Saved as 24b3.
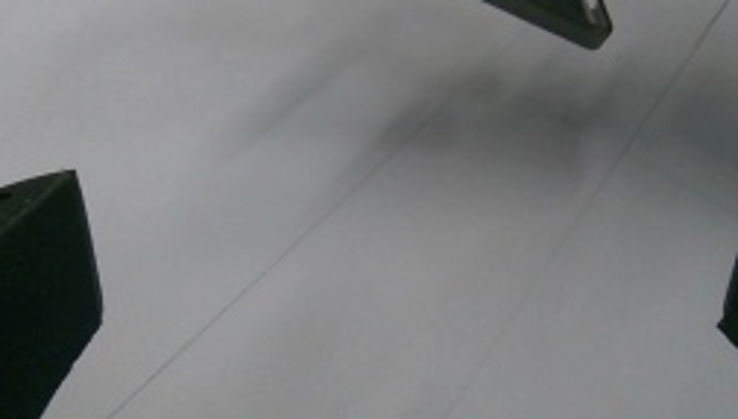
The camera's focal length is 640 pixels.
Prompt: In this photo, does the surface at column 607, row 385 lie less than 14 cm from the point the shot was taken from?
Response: Nope.

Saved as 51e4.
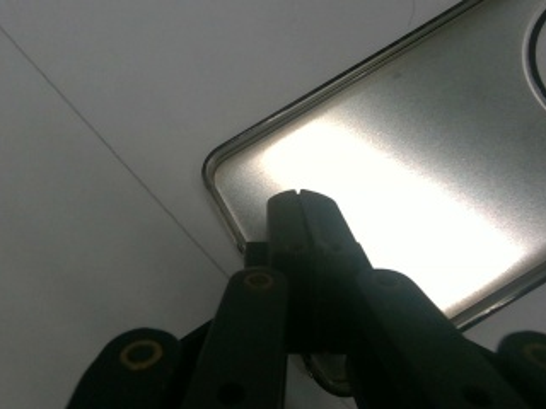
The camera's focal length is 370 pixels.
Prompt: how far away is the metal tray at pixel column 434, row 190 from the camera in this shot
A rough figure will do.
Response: Roughly 11 cm.

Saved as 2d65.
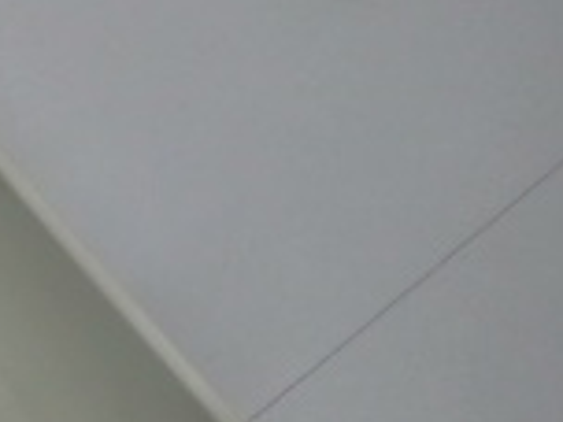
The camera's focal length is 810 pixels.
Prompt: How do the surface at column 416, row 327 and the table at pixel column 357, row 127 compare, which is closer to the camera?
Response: The surface at column 416, row 327.

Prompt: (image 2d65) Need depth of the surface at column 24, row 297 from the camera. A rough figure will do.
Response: Roughly 17 cm.

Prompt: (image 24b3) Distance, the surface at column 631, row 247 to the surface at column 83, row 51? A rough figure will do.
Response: Roughly 29 cm.

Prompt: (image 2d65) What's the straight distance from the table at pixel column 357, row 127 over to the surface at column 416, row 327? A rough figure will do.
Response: Roughly 9 cm.

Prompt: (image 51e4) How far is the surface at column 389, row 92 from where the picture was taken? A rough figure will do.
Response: Roughly 12 cm.

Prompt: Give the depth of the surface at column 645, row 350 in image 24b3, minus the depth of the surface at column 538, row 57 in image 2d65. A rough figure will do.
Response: -10 cm.

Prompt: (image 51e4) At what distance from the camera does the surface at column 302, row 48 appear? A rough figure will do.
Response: Roughly 13 cm.

